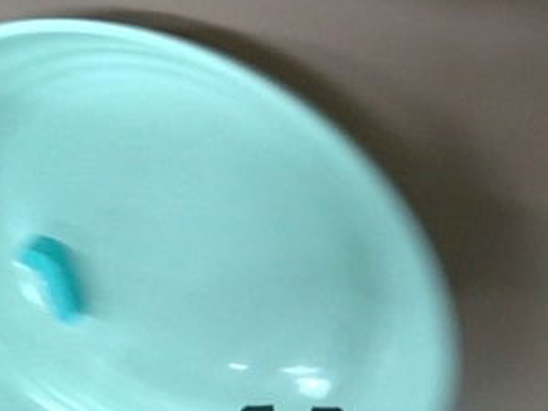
### How far would I have to move to get from pixel (459, 353) to the green plate at (163, 209) in a straight line? Answer in a sentence.
Pixel (459, 353) and the green plate at (163, 209) sit about 10.6 cm from each other.

### Find the depth of the green plate at (163, 209). Answer in a sentence.
By my estimate, the green plate at (163, 209) is 22.5 cm from the camera.

### What's the distance to pixel (130, 327) from the camera position? Answer in a sentence.
The z-distance from the camera to pixel (130, 327) is 25.6 cm.

### Pixel (459, 353) closer than 40 cm to the lens? (yes/no)
yes

### Please determine how far apart pixel (468, 99) and pixel (402, 128) are. Answer in a sentence.
distance from pixel (468, 99) to pixel (402, 128) is roughly 2.0 cm

